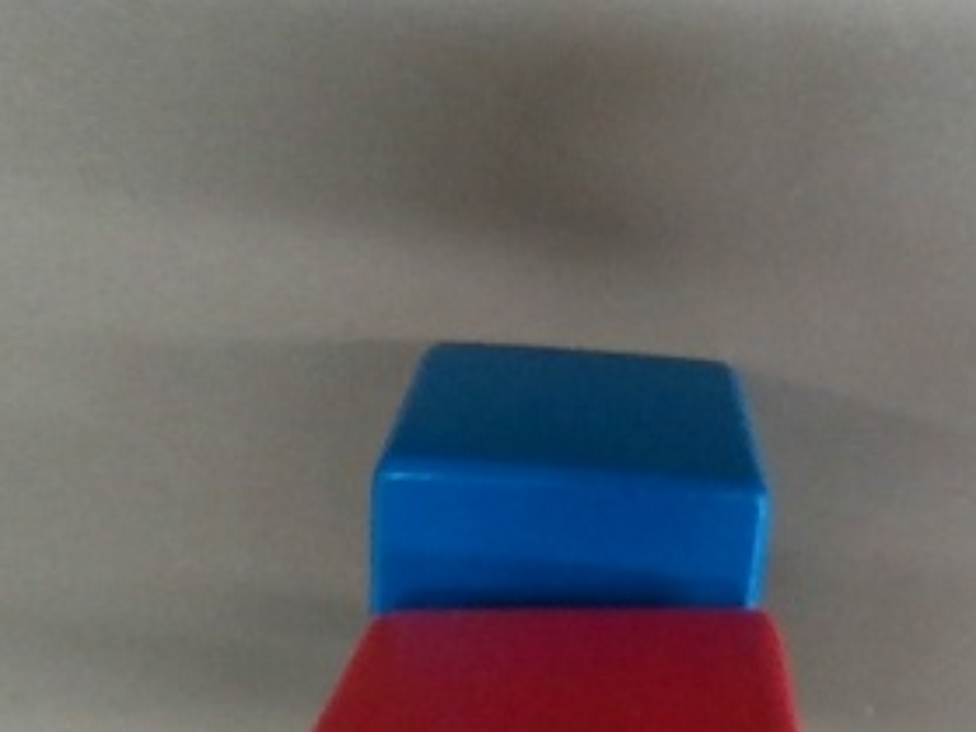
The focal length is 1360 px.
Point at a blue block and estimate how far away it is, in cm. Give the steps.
Location: (550, 474)
Edge pixels: (376, 478), (760, 478)
Apparent size = 760 − 376 = 384 px
True size ≈ 4.9 cm
Distance from the camera = focal length × true size / apparent size = 1360 × 4.9 / 384 = 17.4 cm
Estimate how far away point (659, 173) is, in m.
0.203
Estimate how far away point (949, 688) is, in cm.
23.6
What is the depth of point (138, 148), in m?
0.199
